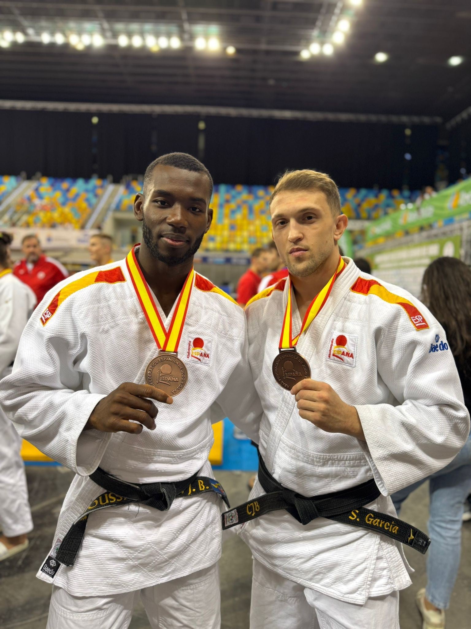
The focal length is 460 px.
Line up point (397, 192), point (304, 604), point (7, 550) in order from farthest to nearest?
point (397, 192) > point (7, 550) > point (304, 604)

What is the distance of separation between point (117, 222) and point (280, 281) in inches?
494

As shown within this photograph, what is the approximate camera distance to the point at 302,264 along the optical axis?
1.28 metres

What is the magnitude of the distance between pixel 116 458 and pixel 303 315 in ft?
2.15

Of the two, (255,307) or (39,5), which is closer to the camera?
(255,307)

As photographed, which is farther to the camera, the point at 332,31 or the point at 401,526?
the point at 332,31

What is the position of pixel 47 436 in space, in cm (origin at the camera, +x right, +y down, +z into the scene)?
(-46, 30, 111)

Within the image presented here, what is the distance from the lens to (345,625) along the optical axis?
3.85 feet

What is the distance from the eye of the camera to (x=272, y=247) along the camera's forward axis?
4.74 meters

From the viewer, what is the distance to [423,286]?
218cm

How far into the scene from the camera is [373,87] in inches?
468

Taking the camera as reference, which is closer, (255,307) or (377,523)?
(377,523)

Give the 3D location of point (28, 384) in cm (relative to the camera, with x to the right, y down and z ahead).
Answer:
(-51, 17, 113)

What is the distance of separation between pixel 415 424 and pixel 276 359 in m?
0.38

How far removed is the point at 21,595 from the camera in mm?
2135

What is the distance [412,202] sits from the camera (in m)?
13.6

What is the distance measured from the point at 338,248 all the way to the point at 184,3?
9.15m

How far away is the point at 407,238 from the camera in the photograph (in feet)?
23.4

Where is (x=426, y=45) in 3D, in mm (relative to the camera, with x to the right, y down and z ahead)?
(4004, -5613, 9617)

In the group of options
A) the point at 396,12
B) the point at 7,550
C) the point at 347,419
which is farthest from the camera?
the point at 396,12

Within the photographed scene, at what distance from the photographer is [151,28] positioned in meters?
9.46

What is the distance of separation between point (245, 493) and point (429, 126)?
1418cm

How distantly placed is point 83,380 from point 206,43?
1030cm
